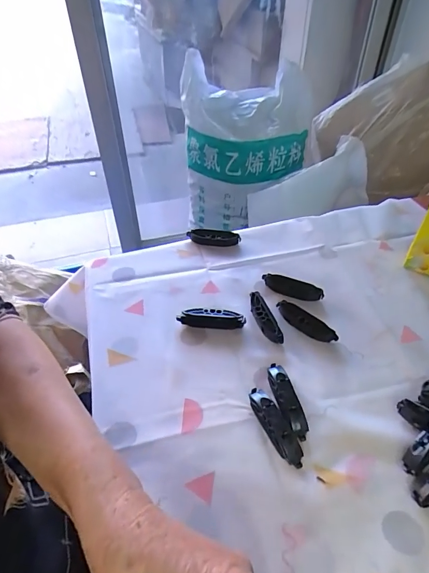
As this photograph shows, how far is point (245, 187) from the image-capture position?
99.7cm

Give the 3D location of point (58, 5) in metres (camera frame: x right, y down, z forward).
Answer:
(-0.507, -0.915, 1.218)

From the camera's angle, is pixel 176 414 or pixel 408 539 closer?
pixel 408 539

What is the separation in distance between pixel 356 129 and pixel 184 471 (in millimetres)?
936

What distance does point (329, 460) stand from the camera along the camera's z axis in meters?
0.349

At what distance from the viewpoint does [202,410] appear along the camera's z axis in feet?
1.253

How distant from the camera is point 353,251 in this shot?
54.3 cm

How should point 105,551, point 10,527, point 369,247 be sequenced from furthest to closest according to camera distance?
point 369,247 > point 10,527 > point 105,551

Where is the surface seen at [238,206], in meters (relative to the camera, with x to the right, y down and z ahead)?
(0.067, -0.222, 1.043)

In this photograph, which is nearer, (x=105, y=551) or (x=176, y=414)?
(x=105, y=551)

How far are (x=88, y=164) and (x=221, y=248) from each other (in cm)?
162.4

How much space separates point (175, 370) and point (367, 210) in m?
0.420

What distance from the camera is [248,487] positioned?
0.332m

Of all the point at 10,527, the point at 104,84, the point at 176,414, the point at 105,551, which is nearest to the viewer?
the point at 105,551

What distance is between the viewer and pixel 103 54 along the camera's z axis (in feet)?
3.292

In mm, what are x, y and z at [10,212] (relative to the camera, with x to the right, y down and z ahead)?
(-922, -332, 1691)

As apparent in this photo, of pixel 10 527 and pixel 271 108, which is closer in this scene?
pixel 10 527

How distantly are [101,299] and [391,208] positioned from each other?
0.479 meters

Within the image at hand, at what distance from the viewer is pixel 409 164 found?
97.5 centimetres

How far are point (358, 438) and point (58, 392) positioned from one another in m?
0.275

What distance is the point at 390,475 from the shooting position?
13.31 inches

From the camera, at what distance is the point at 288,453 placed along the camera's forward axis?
1.145ft

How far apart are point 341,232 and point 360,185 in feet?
1.495
